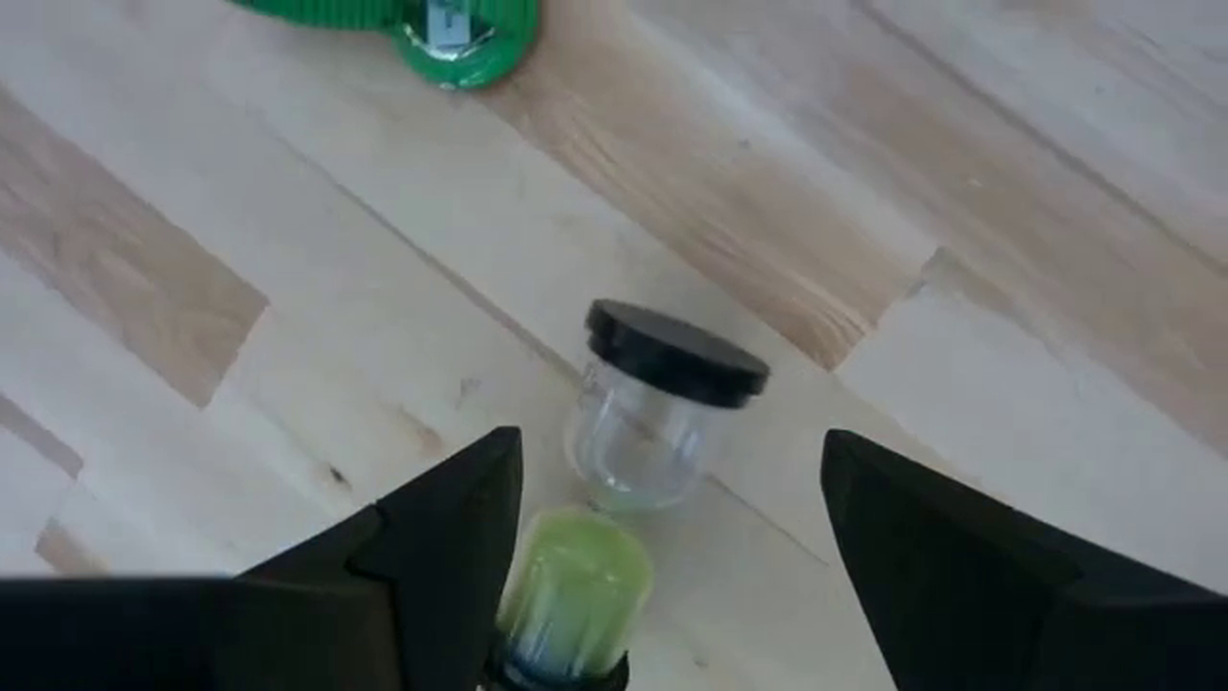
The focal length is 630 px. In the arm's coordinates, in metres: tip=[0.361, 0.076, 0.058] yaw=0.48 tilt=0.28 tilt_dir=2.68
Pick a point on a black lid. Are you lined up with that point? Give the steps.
Black lid: pixel (680, 357)
Going straight down, the gripper lands at: (687, 405)
Offset right in the image ≈ -0.001 m
Offset up in the image ≈ 0.014 m
Image right, in the arm's axes = (cos(yaw), sin(yaw)) = (cos(0.48), sin(0.48)) = (0.887, 0.462)
Image up, in the arm's axes = (-sin(yaw), cos(yaw)) = (-0.462, 0.887)
Move = offset right × image right + offset up × image up = -0.001 × (0.887, 0.462) + 0.014 × (-0.462, 0.887) = (-0.007, 0.012) m
Goal = tip + move = (0.361, 0.076) + (-0.007, 0.012) = (0.354, 0.088) m
Distance to move = √((-0.007)² + 0.012²) = 0.014 m
Lined up (within 0.02 m)? 0.014 < 0.02, so yes
